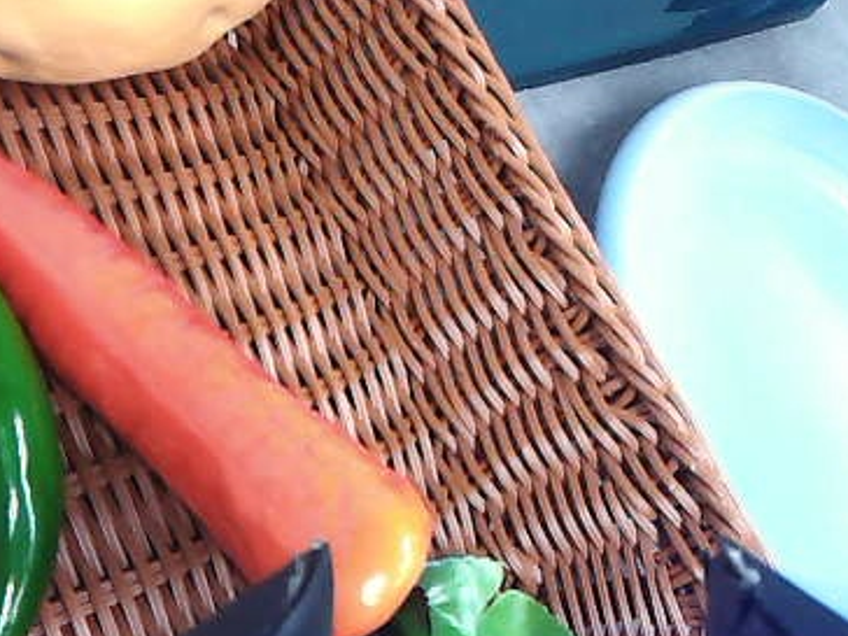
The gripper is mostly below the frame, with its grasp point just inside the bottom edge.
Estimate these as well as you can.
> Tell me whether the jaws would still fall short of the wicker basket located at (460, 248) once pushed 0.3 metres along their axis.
no
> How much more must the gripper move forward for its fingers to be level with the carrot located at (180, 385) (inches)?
4.0 inches
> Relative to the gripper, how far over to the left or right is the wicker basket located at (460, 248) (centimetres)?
left 1.7 centimetres
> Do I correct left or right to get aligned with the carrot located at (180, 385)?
left
